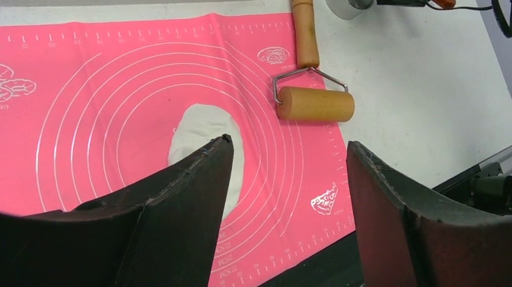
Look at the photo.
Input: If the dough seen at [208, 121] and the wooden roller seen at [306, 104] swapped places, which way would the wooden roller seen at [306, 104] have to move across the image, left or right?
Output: left
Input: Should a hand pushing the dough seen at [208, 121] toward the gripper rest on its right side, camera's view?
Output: no
